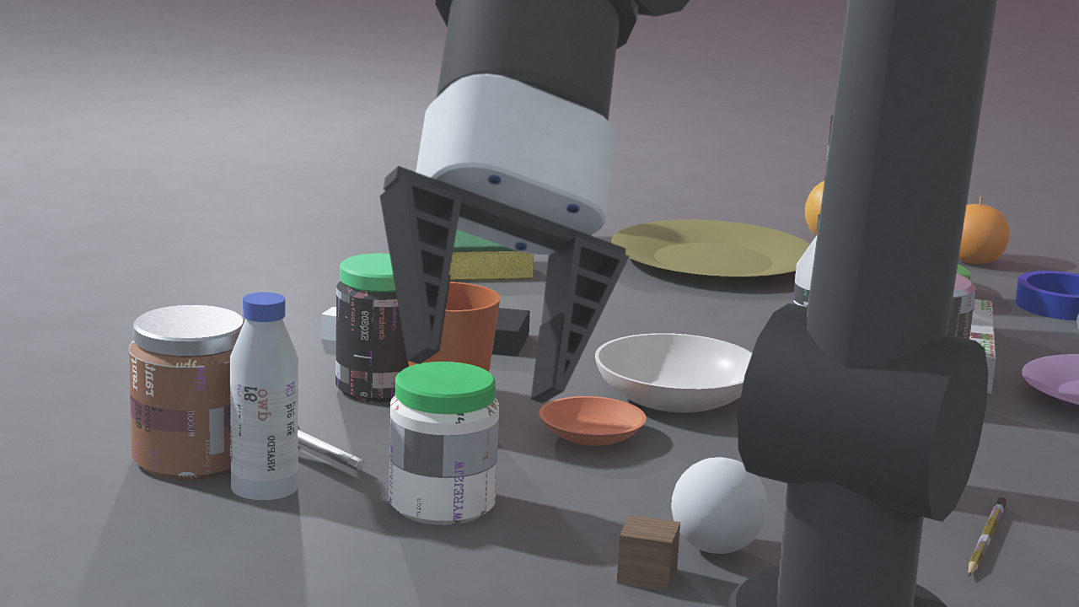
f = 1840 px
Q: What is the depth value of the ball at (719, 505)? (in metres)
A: 1.25 m.
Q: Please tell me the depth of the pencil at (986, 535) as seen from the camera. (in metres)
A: 1.32 m.
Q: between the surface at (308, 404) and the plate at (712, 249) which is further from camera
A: The plate at (712, 249).
